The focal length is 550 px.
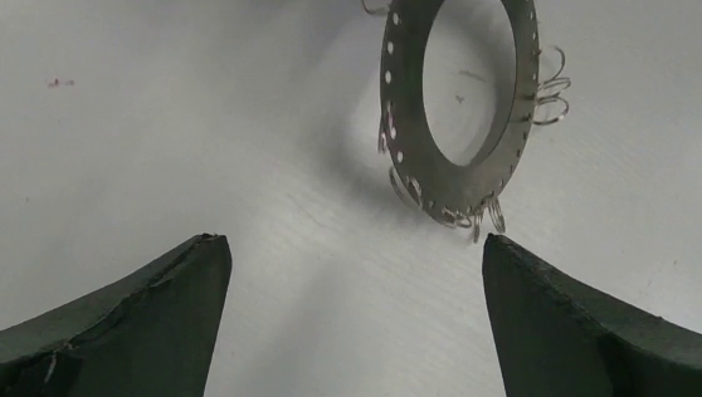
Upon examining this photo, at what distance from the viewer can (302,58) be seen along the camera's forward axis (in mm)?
290

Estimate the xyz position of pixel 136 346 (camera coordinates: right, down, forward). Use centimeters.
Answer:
(-3.6, 2.5, 9.2)

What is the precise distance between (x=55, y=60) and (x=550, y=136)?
10.47 inches

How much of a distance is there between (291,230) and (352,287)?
4.3cm

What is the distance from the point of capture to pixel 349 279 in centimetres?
28.2

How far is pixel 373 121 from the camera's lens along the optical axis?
0.29 metres

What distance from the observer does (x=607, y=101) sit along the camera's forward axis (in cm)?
32.4

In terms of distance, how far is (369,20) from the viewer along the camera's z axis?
0.30 m

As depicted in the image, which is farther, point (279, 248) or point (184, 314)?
point (279, 248)

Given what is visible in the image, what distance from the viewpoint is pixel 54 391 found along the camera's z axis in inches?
2.69

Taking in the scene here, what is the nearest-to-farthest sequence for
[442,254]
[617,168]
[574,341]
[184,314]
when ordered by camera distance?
[574,341]
[184,314]
[442,254]
[617,168]

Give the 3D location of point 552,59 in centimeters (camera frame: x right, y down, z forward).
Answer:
(12.0, -8.3, 32.0)

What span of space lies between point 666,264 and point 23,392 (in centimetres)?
34.2

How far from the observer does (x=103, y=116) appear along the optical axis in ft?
0.87

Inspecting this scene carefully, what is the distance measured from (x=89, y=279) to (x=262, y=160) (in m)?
0.10

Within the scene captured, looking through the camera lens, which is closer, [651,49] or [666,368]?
[666,368]

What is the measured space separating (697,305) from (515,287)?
0.27 m

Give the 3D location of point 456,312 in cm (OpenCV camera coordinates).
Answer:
(5.6, 6.0, 29.1)

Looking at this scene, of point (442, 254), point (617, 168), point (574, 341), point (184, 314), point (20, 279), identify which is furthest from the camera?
point (617, 168)

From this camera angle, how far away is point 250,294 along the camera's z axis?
27.1 centimetres

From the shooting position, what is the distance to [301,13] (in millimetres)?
292

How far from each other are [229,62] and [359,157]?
8.4cm

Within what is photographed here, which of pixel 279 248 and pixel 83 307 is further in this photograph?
pixel 279 248
